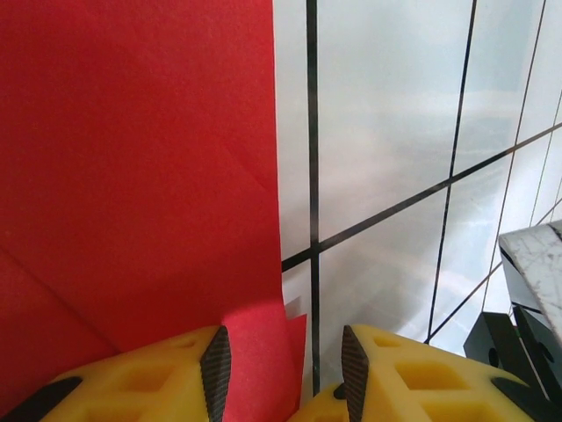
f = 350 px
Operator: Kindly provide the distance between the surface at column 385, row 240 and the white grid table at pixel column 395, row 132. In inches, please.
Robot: 1.7 inches
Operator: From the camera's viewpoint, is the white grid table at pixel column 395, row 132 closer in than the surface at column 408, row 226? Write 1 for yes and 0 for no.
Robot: 1
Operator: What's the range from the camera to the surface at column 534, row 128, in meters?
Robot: 0.256 meters
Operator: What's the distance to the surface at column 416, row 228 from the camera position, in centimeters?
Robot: 16.1 centimeters
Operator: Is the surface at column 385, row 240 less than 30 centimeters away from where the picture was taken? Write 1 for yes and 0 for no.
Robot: 1
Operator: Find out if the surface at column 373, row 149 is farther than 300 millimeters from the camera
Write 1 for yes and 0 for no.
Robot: 0
